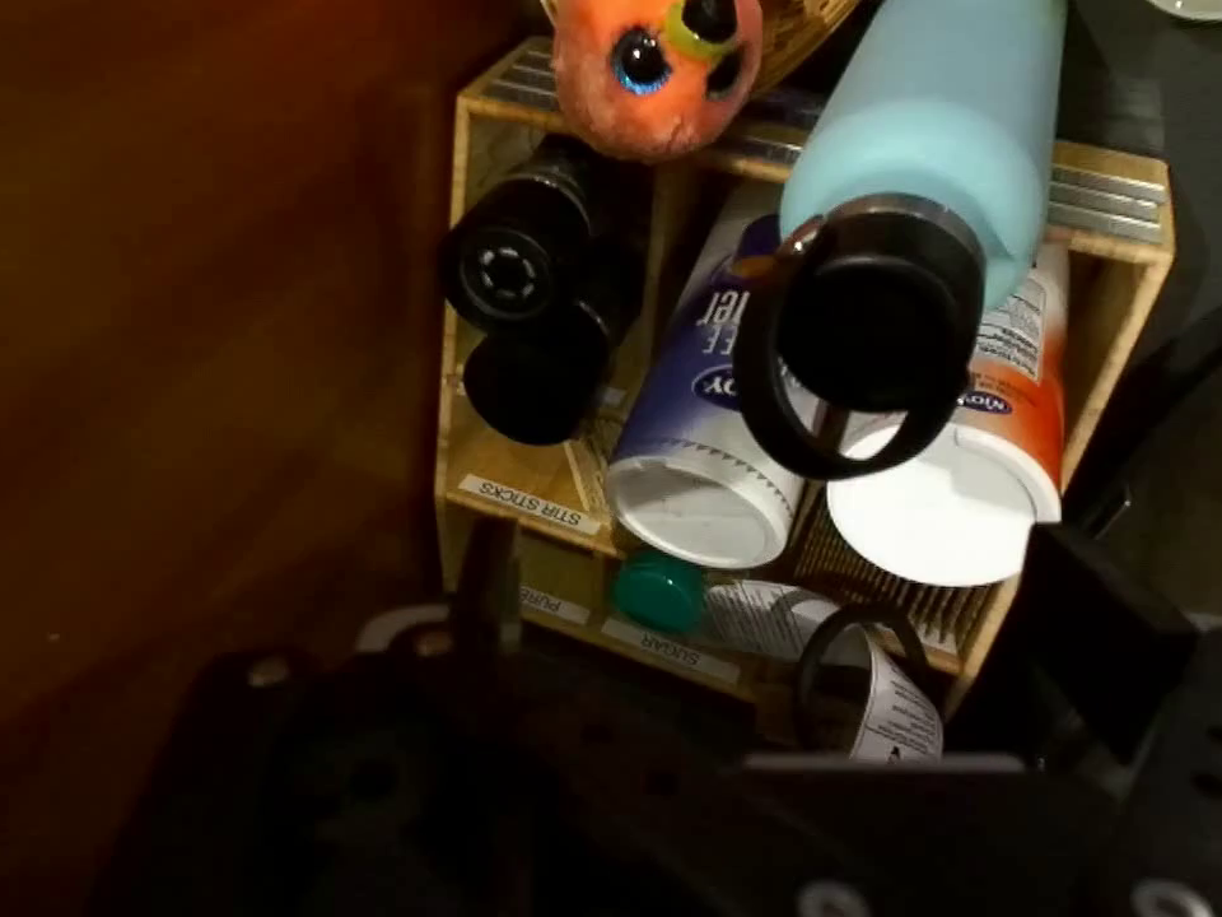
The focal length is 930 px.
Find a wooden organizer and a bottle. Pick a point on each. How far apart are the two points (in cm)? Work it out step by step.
Wooden organizer: at (533, 485), depth ≈ 54.2 cm
Bottle: at (913, 201), depth ≈ 23.4 cm
Gap across the image ≈ 14.2 cm
Depth gap = 54.2 − 23.4 = 30.8 cm
Total distance = √(gap across the image² + depth gap²) = √(14.2² + 30.8²) = 33.9 cm
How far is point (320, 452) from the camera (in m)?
0.412
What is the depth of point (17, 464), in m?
0.256
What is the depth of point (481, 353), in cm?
42.5
